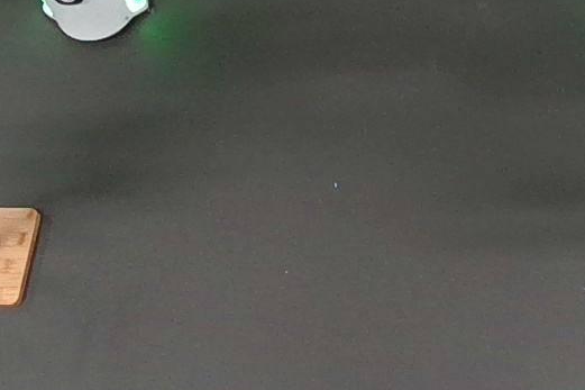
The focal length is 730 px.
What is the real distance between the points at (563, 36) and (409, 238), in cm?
44.5
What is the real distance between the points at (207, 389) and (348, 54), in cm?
58.6
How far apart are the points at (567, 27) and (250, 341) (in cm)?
73.5
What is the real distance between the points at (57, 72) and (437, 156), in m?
0.666
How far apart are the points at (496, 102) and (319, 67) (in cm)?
30.0
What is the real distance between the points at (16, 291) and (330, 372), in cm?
49.2
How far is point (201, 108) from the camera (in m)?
1.211
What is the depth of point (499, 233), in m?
1.114
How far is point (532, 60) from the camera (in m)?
1.216
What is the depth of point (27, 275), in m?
1.117
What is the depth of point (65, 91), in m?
1.235
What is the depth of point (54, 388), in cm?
105.1
